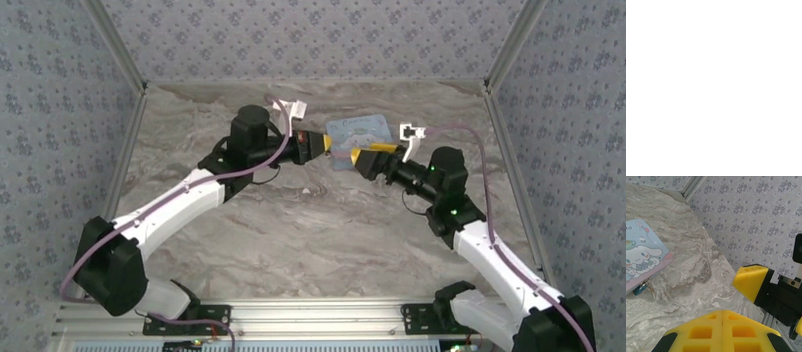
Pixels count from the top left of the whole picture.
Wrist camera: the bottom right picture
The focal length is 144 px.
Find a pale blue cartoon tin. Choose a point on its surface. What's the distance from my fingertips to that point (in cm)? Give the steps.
Where the fingertips would meet: pixel (720, 317), depth ≈ 9.3 cm
Pale blue cartoon tin: pixel (630, 258), depth ≈ 27.6 cm
Forward = object depth − fingertip depth = 27.6 − 9.3 = 18.3 cm
Right of the fingertips ≈ -17.0 cm
Down from the fingertips ≈ -4.5 cm
Distance = √(forward² + right² + down²) = √(18.3² + (-17.0)² + (-4.5)²) = 25.4 cm
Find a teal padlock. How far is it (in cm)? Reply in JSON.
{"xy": [639, 289], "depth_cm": 31.1}
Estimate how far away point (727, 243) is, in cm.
69.7
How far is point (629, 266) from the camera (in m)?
0.268
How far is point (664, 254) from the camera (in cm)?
34.0
